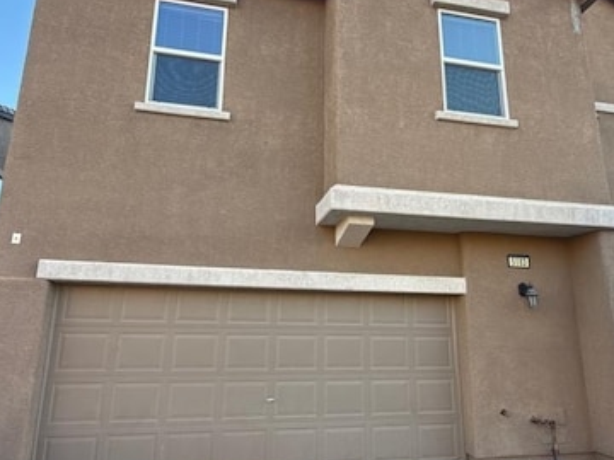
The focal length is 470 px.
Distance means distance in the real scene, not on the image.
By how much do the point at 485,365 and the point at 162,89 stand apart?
240 inches

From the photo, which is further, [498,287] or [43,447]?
[498,287]

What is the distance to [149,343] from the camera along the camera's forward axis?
616cm

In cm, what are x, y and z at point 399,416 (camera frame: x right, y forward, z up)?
(131, 662, -262)

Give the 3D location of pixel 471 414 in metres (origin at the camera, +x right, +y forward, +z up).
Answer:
(2.30, 6.54, -2.57)

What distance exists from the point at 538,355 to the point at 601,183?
270 cm

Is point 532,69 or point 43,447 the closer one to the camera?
point 43,447

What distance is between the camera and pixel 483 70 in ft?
23.2

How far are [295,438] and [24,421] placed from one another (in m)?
3.26

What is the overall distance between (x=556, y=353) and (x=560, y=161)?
2.83m

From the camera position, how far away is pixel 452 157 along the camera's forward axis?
6.45 metres

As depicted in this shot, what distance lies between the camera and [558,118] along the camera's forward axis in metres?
6.95

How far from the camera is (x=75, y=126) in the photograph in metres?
6.32

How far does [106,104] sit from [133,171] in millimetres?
1049

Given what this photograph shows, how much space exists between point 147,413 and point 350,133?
4446mm

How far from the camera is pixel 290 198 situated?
6691mm

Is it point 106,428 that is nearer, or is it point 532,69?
point 106,428

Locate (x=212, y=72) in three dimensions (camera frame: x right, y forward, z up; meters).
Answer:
(-1.42, 7.00, 2.38)

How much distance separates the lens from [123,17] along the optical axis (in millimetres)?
6820

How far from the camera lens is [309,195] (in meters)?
6.76

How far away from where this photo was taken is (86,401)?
5.92 m
